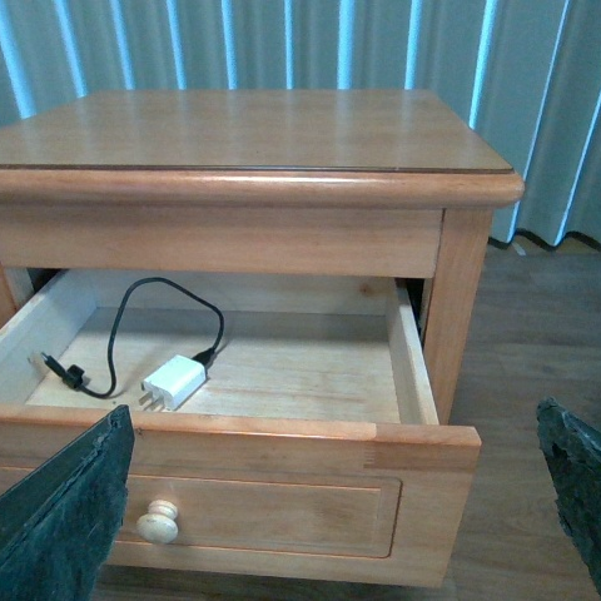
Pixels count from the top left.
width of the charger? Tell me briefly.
I'd put it at 50 mm.

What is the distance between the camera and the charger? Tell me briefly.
The camera is 439 mm from the charger.

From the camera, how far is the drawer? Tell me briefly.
It's 365 mm away.

